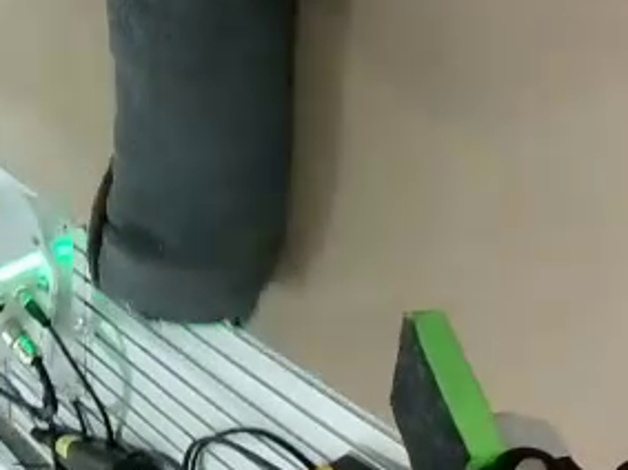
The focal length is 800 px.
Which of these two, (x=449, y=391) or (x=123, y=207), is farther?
(x=123, y=207)

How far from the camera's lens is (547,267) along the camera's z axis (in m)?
0.285

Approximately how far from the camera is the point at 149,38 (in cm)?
28.8

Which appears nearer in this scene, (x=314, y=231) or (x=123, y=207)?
(x=123, y=207)

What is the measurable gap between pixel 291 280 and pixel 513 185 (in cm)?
13.0

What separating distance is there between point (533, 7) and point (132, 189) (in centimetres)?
17.2

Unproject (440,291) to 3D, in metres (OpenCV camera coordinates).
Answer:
(0.051, 0.023, 0.321)

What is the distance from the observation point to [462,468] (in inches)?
4.64

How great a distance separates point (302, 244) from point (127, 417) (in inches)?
21.21

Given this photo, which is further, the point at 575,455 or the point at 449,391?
the point at 575,455

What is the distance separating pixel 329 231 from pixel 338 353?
0.196ft

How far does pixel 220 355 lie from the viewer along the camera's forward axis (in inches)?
26.95

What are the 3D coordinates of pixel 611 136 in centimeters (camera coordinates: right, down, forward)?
(9.9, -3.0, 25.4)

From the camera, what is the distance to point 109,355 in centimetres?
81.8

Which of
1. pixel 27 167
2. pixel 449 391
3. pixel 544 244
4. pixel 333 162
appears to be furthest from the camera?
pixel 27 167

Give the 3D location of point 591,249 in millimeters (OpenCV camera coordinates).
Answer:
(97, 7, 271)

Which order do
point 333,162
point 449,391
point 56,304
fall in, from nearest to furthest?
point 449,391, point 333,162, point 56,304

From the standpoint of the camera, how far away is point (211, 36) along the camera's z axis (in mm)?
283

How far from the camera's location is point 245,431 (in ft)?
2.258

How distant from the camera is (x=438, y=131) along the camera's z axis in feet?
0.983

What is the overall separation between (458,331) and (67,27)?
0.957 ft

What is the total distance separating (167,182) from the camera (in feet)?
1.016

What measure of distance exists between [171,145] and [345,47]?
3.15 inches
